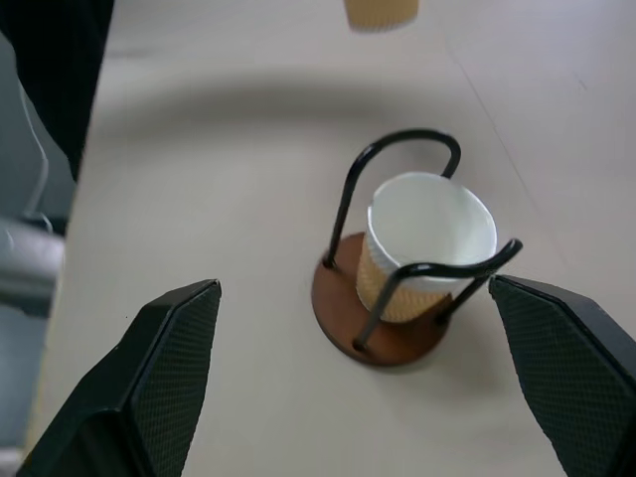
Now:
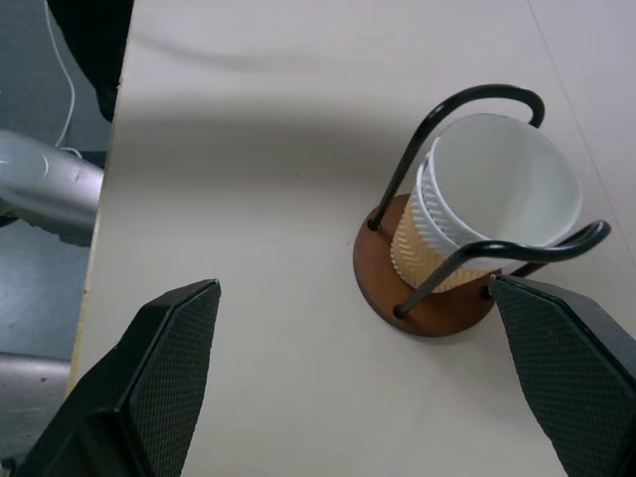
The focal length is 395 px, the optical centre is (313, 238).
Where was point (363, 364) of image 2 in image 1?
[328, 399]
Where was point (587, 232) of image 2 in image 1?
[500, 251]
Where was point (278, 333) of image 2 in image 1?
[243, 376]
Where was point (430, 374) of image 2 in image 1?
[394, 403]
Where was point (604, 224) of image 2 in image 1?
[516, 241]
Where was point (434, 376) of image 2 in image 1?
[399, 404]
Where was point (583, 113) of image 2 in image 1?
[514, 148]
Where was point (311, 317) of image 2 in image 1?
[275, 358]
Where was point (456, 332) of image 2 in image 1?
[415, 359]
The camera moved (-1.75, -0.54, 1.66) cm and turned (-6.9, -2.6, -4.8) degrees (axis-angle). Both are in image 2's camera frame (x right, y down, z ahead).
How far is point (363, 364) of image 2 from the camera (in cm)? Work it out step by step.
Same point in image 1: (328, 399)
Lens distortion: small
Corrected for the turn = (328, 399) rotated by (6.9, 2.6, 4.8) degrees = (334, 348)
Shift in x = 334 - 363 = -29 px
Pixels from centre = 334 - 313 = 21 px
Depth = (focal length × move right - pixels from centre × move ahead) / shift = (395 × (-1.75) - 21 × 1.66) / (-29) = (-691.25 - 34.86) / (-29) = -726.11 / (-29) = 25.0 cm
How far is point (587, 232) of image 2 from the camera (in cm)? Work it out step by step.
Same point in image 1: (500, 251)
Lens distortion: small
Corrected for the turn = (500, 251) rotated by (6.9, 2.6, 4.8) degrees = (523, 220)
Shift in x = 523 - 587 = -64 px
Pixels from centre = 523 - 313 = 210 px
Depth = (focal length × move right - pixels from centre × move ahead) / shift = (395 × (-1.75) - 210 × 1.66) / (-64) = (-691.25 - 348.6) / (-64) = -1039.85 / (-64) = 16.2 cm
